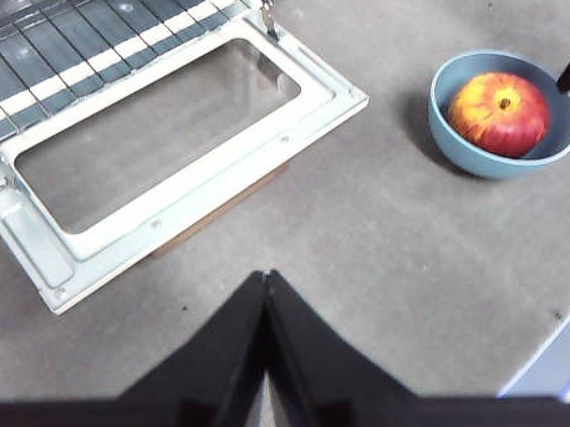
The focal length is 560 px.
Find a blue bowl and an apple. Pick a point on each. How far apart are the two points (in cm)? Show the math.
Blue bowl: at (452, 75), depth ≈ 48.7 cm
Apple: at (499, 112), depth ≈ 45.4 cm
Offset across the image ≈ 4.5 cm
Depth offset = 48.7 - 45.4 = 3.3 cm
Straight-line distance = √(offset across the image² + depth offset²) = √(4.5² + 3.3²) = 5.6 cm
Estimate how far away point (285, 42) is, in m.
0.51
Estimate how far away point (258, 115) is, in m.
0.51
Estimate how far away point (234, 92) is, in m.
0.52
